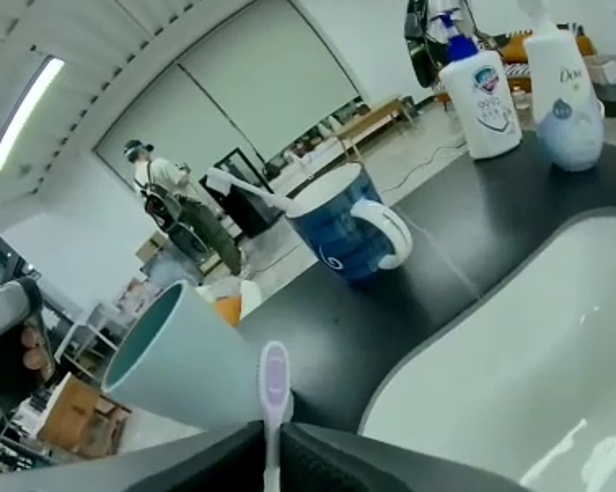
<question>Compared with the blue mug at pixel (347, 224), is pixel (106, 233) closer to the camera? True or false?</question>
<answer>False</answer>
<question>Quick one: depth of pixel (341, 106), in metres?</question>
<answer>About 3.825 metres</answer>
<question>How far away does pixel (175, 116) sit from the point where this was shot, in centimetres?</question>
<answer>About 326.6 centimetres</answer>
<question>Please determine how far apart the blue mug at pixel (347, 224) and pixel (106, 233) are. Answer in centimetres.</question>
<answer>About 455.4 centimetres</answer>
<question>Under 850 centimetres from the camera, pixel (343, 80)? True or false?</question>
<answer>True</answer>
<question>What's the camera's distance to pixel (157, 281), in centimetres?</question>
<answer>About 325.5 centimetres</answer>
